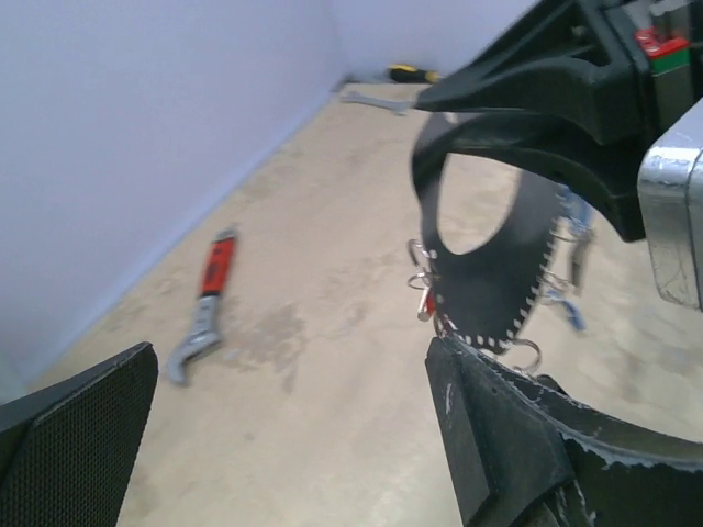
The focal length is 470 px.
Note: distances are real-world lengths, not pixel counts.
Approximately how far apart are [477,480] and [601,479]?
0.049m

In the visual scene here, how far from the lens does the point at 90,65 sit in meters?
0.586

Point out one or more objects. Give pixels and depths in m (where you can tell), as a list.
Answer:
- red tag [428, 305]
- plate [489, 286]: 0.227 m
- blue tag [571, 313]: 0.432 m

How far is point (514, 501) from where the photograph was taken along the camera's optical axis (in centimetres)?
8.8

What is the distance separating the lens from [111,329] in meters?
0.608

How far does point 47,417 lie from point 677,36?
0.165 meters

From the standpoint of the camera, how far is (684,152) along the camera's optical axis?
0.089 meters

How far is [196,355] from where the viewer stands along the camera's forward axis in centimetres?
52.3

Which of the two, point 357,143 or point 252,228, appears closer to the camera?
point 252,228

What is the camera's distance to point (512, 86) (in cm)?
17.6

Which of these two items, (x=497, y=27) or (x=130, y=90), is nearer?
(x=130, y=90)

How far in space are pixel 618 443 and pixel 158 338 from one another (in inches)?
22.62

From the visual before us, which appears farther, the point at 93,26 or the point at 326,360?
the point at 93,26

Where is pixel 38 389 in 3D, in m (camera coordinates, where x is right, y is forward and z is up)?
(-0.394, 0.566, -0.158)

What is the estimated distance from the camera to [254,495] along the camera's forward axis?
394mm

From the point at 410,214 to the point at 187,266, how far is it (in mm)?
318

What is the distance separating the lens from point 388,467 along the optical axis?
380mm

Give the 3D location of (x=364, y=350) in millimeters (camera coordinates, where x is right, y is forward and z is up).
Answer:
(12, 467, -86)
